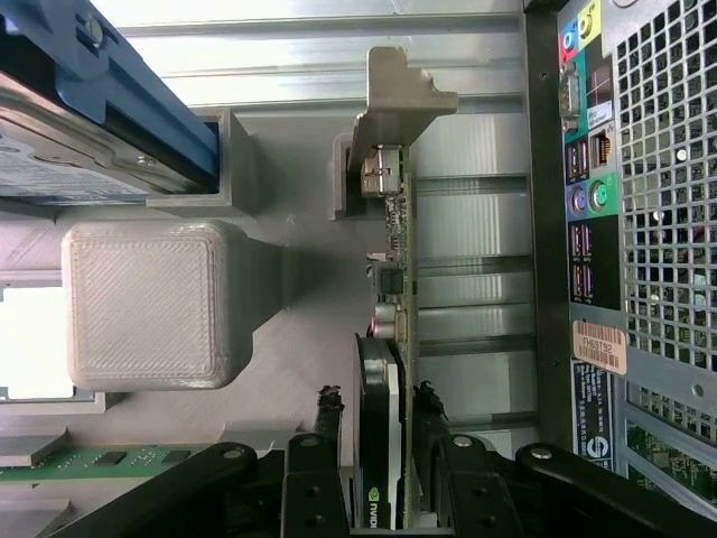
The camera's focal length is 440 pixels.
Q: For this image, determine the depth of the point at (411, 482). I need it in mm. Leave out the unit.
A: 142
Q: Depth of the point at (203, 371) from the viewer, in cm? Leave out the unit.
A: 7.1
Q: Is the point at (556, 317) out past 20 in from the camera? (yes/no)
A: No
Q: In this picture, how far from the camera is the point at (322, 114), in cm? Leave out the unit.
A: 21.5
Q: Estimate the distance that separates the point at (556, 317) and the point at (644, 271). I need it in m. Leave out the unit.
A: 0.055
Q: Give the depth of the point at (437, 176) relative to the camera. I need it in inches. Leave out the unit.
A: 8.5
